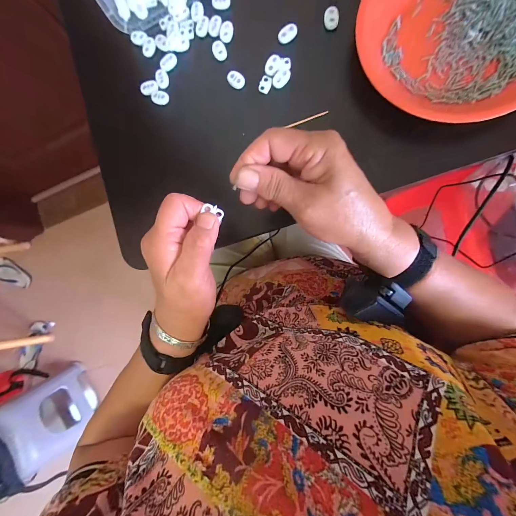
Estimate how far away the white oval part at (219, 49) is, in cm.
30.5
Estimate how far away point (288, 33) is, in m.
0.29
